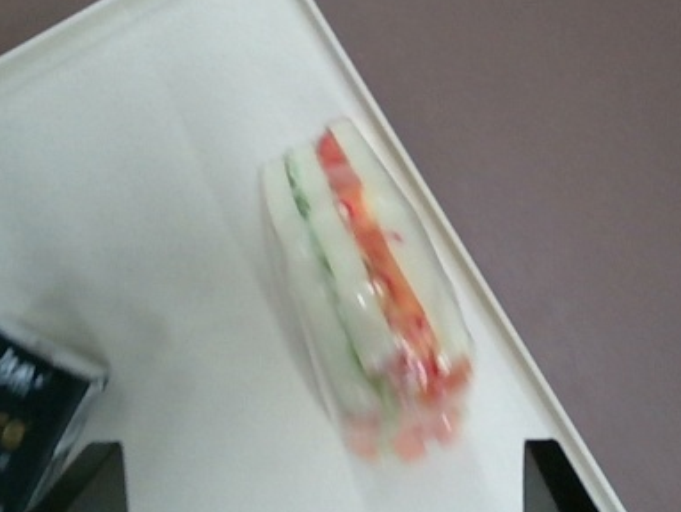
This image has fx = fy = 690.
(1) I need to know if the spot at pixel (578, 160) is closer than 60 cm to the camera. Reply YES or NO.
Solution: YES.
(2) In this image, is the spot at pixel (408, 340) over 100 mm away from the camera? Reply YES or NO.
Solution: YES.
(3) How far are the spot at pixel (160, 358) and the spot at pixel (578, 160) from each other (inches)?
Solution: Just about 8.4 in.
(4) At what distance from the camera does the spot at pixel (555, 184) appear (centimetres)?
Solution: About 31.5 cm from the camera.
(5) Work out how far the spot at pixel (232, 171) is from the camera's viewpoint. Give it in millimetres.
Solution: Approximately 318 mm.
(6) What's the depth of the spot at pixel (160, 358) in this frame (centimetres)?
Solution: Roughly 31.5 cm from the viewpoint.
